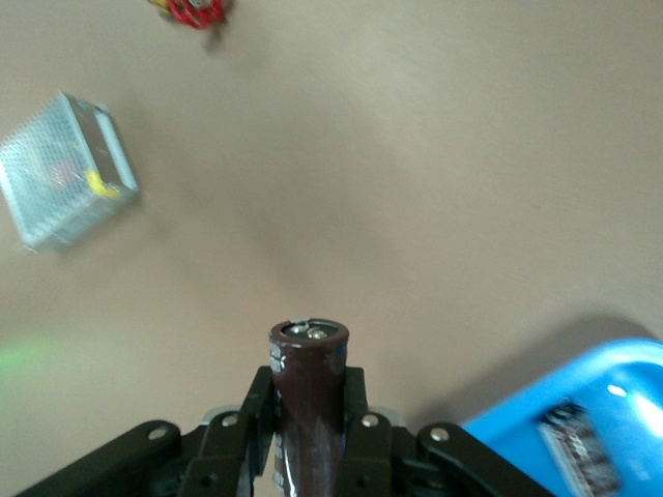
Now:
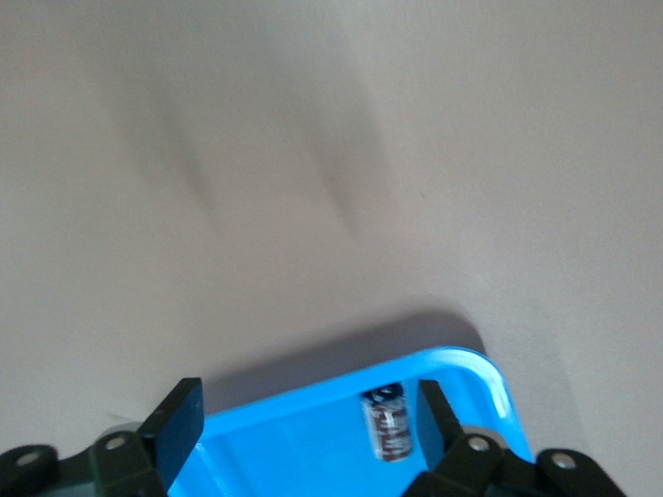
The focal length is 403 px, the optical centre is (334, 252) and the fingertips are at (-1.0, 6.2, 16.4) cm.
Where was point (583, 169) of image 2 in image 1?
out of view
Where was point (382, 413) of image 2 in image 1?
[566, 435]
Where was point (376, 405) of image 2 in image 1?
[556, 426]
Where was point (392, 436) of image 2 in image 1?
[590, 464]
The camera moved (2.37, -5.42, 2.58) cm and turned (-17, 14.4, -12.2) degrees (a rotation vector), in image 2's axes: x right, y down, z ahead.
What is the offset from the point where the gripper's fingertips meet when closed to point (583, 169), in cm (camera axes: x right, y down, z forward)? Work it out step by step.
Same point in image 1: out of view, so can't triangulate
Depth: about 23.9 cm
Right of the camera: about 14.9 cm
Down from the camera: about -5.0 cm
Offset = (right, down, depth) - fingertips = (14.9, -5.0, 23.9) - (-1.0, 6.2, 16.4) = (15.9, -11.2, 7.5) cm
Is that point where the fingertips would close? no
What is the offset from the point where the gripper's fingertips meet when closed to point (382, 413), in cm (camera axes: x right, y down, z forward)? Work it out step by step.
Same point in image 1: (566, 435)
Lens distortion: small
With the camera's turn undone = (566, 435) rotated by (17, -14.4, 12.2) degrees = (409, 322)
Parallax in y = 322 - 413 = -91 px
Pixels from centre = 322 - 252 = 70 px
Depth = (focal length * move down - pixels from centre * move ahead) / parallax = (403 * (-5.42) - 70 * 2.58) / (-91) = (-2184.26 - 180.6) / (-91) = -2364.86 / (-91) = 26.0 cm
Right of the camera = (x - centre x) * depth / focal length = (382 - 334) * 26.0 / 403 = 3.1 cm
Down from the camera = (y - centre y) * depth / focal length = (413 - 252) * 26.0 / 403 = 10.4 cm
Offset = (right, down, depth) - fingertips = (3.1, 10.4, 26.0) - (-1.0, 6.2, 16.4) = (4.1, 4.2, 9.6) cm
Is that point where the fingertips would close? no
